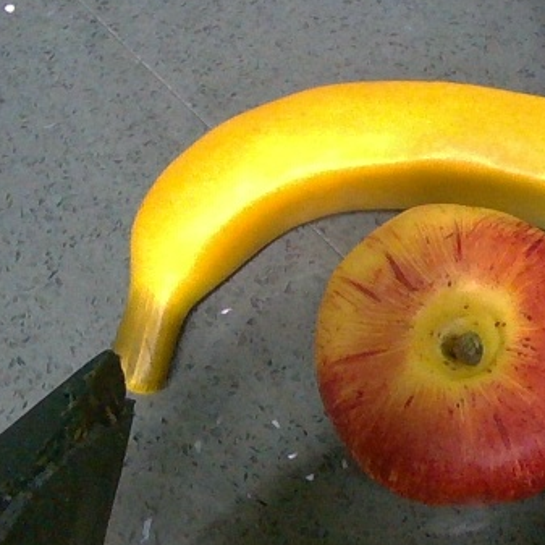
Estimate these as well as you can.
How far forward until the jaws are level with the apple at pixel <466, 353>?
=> 2.2 cm
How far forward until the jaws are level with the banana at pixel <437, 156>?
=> 9.2 cm
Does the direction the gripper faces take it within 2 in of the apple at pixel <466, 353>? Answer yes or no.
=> yes
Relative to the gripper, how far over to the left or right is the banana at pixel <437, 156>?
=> 2.4 cm right
